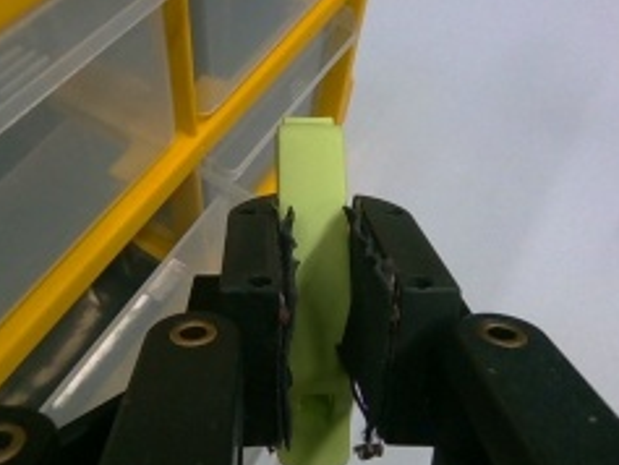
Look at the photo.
Depth to the spot at (x=173, y=429), please. A rough figure will do.
5 cm
The spot at (x=518, y=199): less than 90 cm from camera?
Yes
What is the depth value of the spot at (x=173, y=1)? A rough figure will do.
15 cm
depth of the spot at (x=424, y=126)
A rough figure will do.
38 cm
What's the straight distance from the spot at (x=481, y=215) over to the spot at (x=124, y=338)? A rough figure will do.
24 cm
Which of the two, the spot at (x=124, y=338) or the spot at (x=333, y=419), is further from the camera?
The spot at (x=124, y=338)
how far between the spot at (x=173, y=1) and the spot at (x=424, y=126)
A rough figure will do.
25 cm
How far does the spot at (x=333, y=419) sit from the spot at (x=518, y=199)? A rough figure will do.
29 cm
